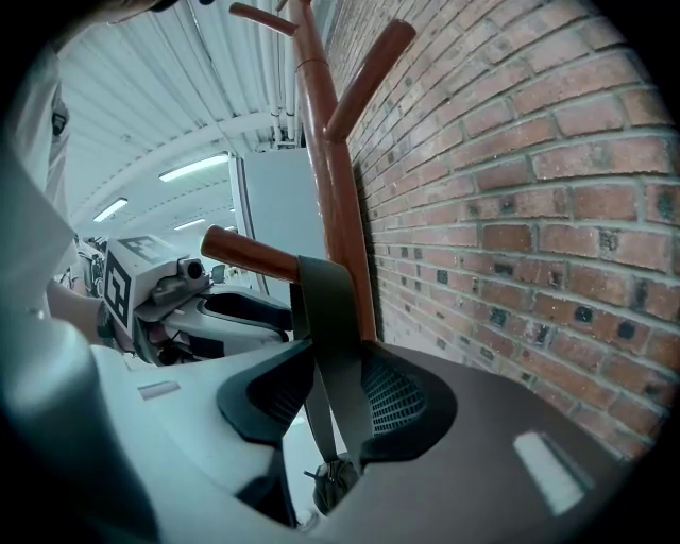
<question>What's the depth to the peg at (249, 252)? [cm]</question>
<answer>8.1 centimeters</answer>
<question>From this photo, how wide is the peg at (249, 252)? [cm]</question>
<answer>1.6 centimeters</answer>
